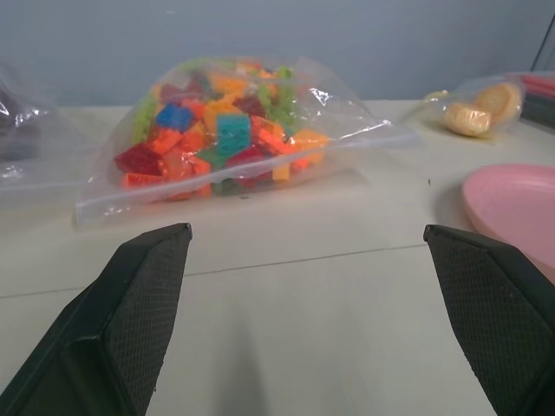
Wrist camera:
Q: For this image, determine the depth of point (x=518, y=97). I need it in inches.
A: 19.7
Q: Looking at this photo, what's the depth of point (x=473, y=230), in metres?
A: 0.293
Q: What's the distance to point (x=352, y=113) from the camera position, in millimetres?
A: 338
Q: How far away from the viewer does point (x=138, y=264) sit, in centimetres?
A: 6.9
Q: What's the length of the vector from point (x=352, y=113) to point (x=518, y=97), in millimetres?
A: 330
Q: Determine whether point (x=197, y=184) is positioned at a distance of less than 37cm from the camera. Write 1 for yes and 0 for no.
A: 1
